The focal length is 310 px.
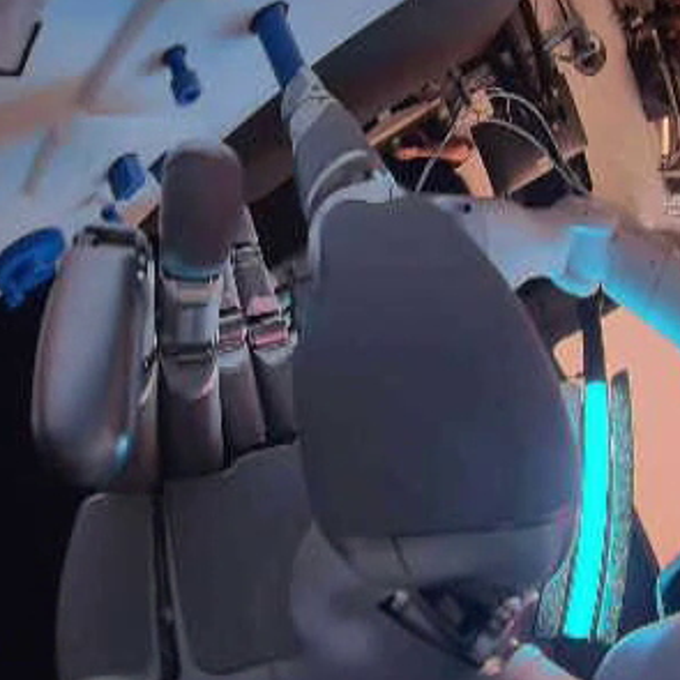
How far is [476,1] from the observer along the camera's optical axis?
0.752 ft

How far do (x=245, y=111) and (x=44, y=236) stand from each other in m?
0.179

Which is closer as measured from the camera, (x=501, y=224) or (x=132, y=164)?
(x=132, y=164)

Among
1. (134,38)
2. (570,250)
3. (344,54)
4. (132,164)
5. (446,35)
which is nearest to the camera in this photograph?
(134,38)

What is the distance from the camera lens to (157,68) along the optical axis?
4.02 inches

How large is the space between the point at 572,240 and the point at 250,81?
48.5 centimetres

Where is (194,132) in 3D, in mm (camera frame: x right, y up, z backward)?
(-109, 120, -191)

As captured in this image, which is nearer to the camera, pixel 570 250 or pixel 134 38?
pixel 134 38

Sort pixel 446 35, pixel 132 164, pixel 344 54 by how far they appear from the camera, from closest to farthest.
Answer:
pixel 132 164 → pixel 344 54 → pixel 446 35

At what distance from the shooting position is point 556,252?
1.325 ft

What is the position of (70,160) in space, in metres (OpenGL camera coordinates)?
(-0.148, 0.071, -0.116)

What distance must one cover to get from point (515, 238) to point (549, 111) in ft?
1.008

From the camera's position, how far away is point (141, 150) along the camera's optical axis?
0.160m

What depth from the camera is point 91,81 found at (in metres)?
0.083

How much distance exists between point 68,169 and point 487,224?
1.361 ft

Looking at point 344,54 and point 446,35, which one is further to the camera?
point 446,35

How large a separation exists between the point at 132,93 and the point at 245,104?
0.113m

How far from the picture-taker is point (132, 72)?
0.094m

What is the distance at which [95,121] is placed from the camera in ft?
0.345

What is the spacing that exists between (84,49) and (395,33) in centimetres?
26.5

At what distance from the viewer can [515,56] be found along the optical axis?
41.8cm

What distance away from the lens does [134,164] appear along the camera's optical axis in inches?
6.05

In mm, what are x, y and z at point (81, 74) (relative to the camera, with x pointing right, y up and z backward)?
(-105, 80, -77)
